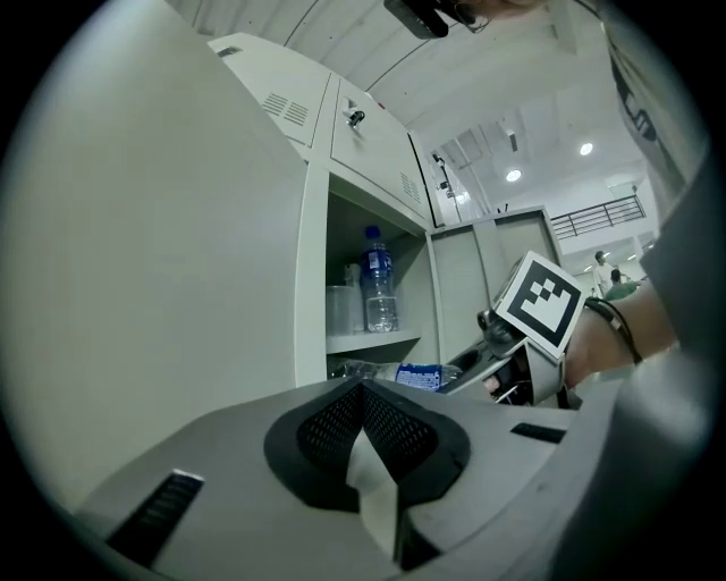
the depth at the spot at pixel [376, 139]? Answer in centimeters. 30.6 cm
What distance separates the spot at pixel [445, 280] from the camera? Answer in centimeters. 33.4 cm
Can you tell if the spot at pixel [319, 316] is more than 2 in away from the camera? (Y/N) Y
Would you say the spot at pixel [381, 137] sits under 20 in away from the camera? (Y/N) Y
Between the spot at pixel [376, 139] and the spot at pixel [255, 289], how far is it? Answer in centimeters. 40.3 cm
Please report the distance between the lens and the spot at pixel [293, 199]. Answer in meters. 0.151 m
